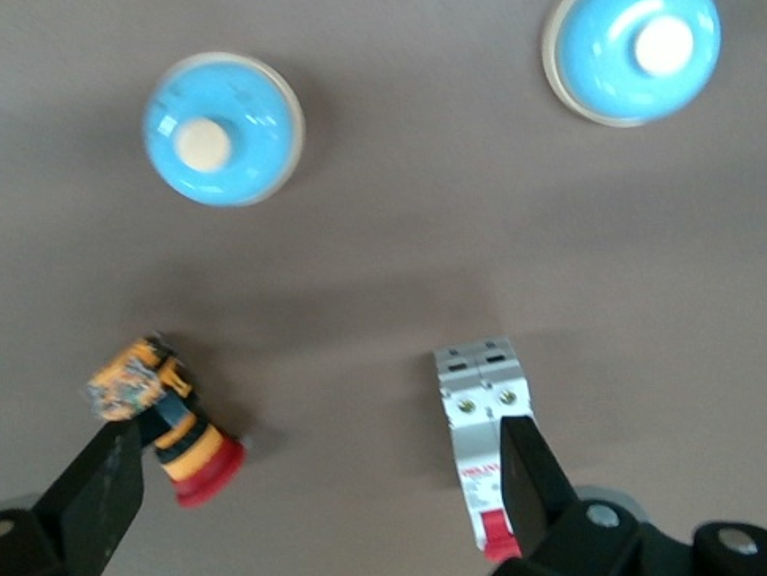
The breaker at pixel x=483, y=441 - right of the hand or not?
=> Yes.
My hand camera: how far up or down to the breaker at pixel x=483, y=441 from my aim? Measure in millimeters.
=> Go 45 mm down.
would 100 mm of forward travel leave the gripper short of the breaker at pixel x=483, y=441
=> No.
